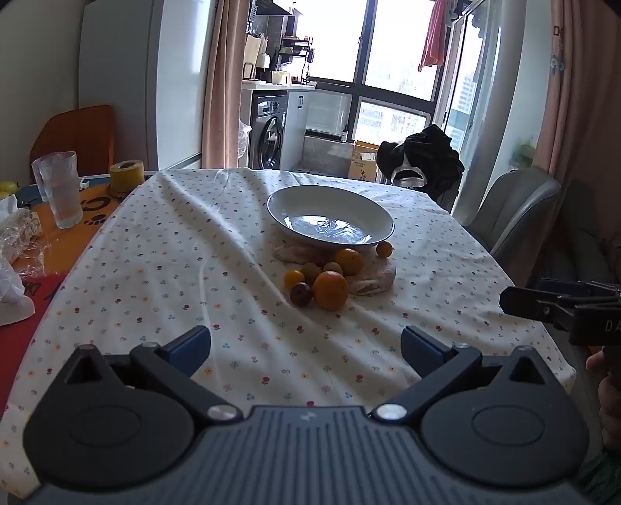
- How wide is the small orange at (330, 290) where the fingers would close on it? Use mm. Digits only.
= 39
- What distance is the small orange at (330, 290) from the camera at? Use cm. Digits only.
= 31.2
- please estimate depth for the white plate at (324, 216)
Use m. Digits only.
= 0.500
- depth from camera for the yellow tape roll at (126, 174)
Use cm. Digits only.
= 49.7
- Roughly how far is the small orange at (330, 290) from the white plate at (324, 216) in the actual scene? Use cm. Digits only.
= 21.7
